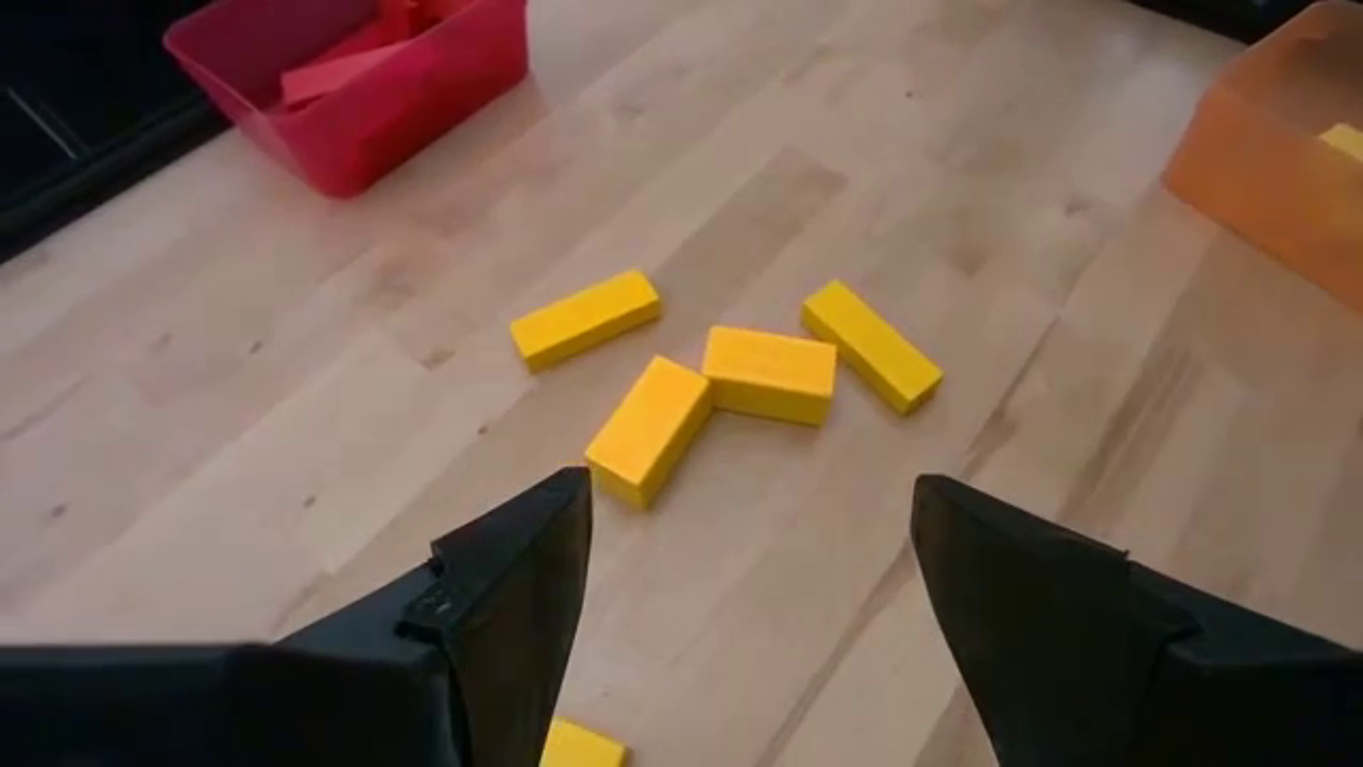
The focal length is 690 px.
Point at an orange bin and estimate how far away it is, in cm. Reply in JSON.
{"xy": [1266, 167], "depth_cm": 36.0}
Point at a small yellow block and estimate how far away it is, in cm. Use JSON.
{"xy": [769, 369], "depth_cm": 31.6}
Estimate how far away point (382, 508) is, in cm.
31.7
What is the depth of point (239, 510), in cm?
31.8
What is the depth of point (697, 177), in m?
0.421
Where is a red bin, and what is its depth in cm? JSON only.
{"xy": [343, 139], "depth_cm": 38.9}
